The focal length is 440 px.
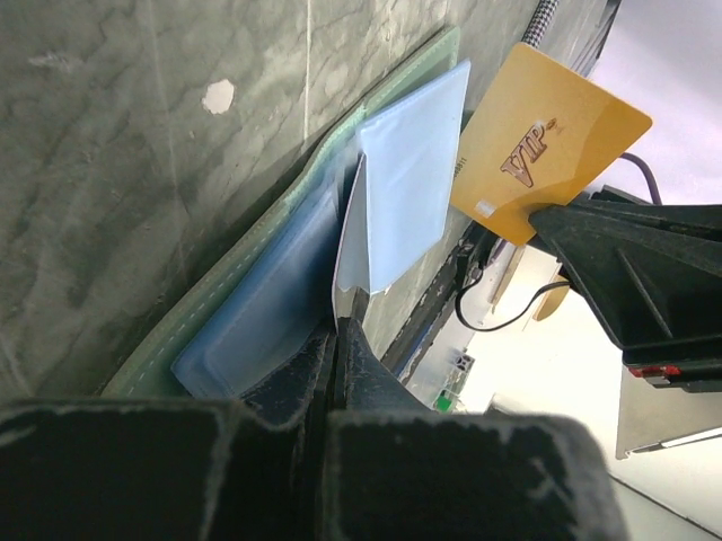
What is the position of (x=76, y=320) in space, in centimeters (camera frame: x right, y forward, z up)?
(-5.2, 8.0, -0.9)

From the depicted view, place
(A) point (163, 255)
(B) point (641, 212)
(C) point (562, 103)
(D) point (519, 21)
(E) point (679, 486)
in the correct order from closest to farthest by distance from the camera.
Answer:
1. (A) point (163, 255)
2. (C) point (562, 103)
3. (B) point (641, 212)
4. (D) point (519, 21)
5. (E) point (679, 486)

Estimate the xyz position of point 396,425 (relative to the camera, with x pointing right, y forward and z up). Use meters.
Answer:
(0.003, 0.033, -0.011)

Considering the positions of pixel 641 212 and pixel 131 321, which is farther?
pixel 641 212

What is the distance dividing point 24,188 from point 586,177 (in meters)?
0.18

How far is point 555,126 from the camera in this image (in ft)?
0.53

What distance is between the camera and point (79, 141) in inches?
2.62

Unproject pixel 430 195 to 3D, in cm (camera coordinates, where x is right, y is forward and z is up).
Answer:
(2.8, 17.5, 3.1)

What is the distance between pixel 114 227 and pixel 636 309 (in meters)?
0.21

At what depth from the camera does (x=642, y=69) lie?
0.54 metres

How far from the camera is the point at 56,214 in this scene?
69mm

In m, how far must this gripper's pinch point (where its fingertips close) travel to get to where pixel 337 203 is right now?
0.05

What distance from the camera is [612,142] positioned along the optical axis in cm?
15.6

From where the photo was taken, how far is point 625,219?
7.24 inches

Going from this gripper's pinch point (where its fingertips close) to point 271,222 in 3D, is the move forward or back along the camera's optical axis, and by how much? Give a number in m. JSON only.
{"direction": "back", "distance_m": 0.040}

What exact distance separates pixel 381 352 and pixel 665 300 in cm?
15.7

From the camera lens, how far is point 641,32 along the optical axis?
50.9 cm

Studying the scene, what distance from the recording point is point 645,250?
7.10 inches

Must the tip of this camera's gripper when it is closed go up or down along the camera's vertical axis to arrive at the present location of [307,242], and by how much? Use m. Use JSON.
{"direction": "up", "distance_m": 0.027}

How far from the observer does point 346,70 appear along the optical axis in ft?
0.39

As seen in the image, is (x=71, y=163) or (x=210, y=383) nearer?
(x=71, y=163)

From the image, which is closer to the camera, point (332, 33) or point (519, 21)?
point (332, 33)

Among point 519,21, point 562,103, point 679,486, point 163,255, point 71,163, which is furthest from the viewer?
point 679,486

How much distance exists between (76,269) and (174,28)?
44 millimetres

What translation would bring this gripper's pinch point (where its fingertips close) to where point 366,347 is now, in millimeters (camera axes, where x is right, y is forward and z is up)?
(0, -37, 0)

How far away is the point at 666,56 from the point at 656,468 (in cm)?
184.1

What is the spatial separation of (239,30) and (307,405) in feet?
0.23
